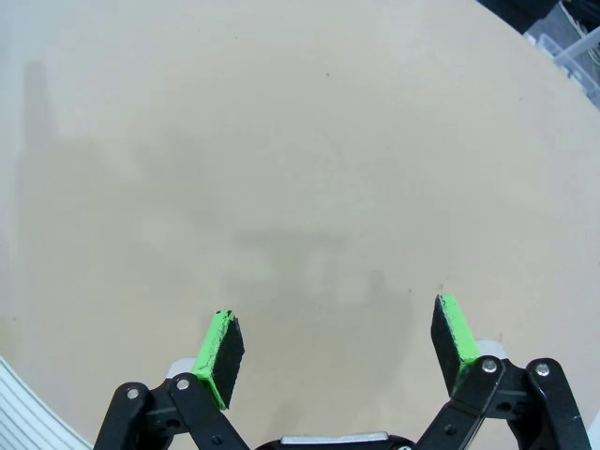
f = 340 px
What's the z-distance of the point at (48, 79) from the camera, in metres? 0.251 metres
Could you tell me how far apart the point at (172, 150) and the point at (102, 309) really are, in metres? 0.142 metres
Tell me how far into the scene the point at (264, 377) sits, measured from the camera. Use metres. 0.245 metres
Say the depth of the point at (172, 150). Use metres. 0.255 metres
I'm wondering how far the point at (48, 79) is from the point at (264, 377). Use metres. 0.352 metres
